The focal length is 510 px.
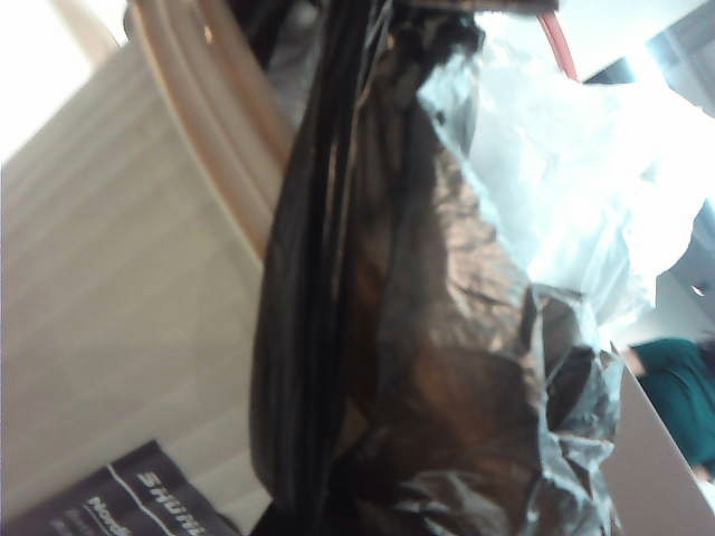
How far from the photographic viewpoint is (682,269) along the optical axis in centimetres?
505.9

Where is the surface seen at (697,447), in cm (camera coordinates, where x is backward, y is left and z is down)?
(-133.5, -87.6, 47.5)

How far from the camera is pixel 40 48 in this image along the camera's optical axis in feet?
1.75

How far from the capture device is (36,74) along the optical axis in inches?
19.88

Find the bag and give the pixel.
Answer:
[447,335]

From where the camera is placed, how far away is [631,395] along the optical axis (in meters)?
0.62

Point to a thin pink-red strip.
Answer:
(555,44)

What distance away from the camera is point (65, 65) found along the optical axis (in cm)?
55.9

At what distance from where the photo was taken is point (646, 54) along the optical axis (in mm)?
3604

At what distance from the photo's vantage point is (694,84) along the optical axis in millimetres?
3466

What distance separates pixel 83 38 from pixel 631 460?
0.85 meters

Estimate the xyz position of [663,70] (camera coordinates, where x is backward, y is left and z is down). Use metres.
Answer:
(-3.581, -2.101, -1.375)

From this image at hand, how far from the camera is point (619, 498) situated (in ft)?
2.11

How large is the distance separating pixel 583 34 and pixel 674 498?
6.117 ft
